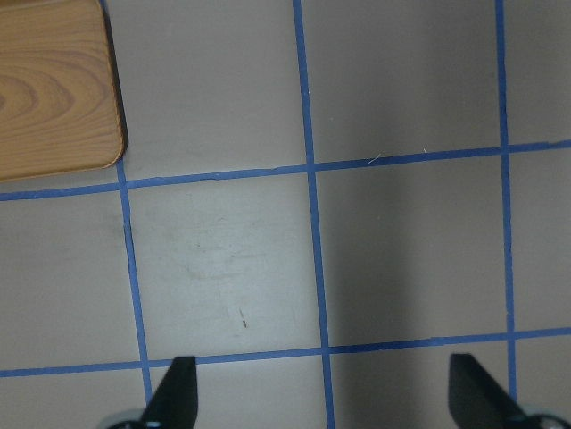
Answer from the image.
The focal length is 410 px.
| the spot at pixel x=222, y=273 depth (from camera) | 54 cm |
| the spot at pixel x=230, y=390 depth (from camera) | 55 cm |
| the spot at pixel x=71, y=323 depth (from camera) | 55 cm |
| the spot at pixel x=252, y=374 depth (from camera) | 55 cm |
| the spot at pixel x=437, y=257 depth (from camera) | 53 cm |
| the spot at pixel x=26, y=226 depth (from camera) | 54 cm |
